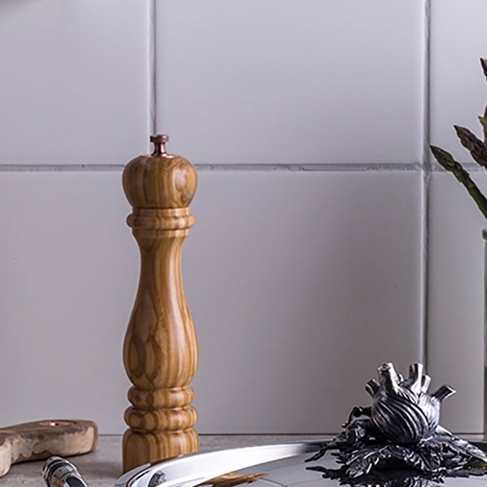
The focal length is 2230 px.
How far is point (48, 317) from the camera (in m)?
1.62
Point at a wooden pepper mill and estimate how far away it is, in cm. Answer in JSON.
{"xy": [158, 312], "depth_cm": 148.8}
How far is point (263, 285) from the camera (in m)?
1.61
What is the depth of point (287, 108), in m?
1.61
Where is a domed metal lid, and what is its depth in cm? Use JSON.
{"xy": [405, 486], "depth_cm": 116.7}
